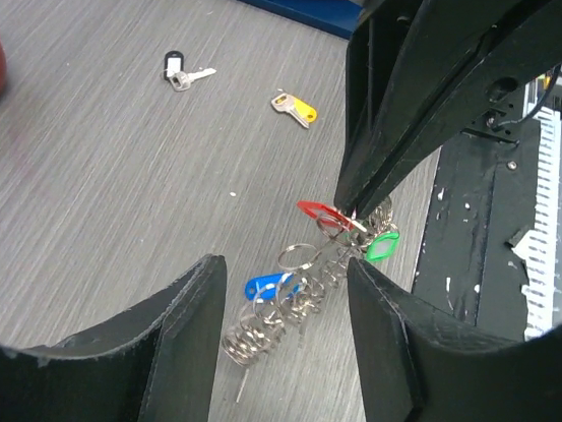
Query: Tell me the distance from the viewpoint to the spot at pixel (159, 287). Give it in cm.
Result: About 35.5 centimeters.
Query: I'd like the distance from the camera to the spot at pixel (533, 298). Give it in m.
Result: Estimated at 0.355 meters.
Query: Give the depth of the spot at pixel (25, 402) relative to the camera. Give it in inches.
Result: It's about 1.7 inches away.
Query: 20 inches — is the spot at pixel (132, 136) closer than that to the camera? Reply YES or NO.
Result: YES
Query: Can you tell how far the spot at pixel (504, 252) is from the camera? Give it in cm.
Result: Looks like 37.3 centimeters.
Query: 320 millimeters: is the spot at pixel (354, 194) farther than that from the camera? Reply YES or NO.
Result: NO
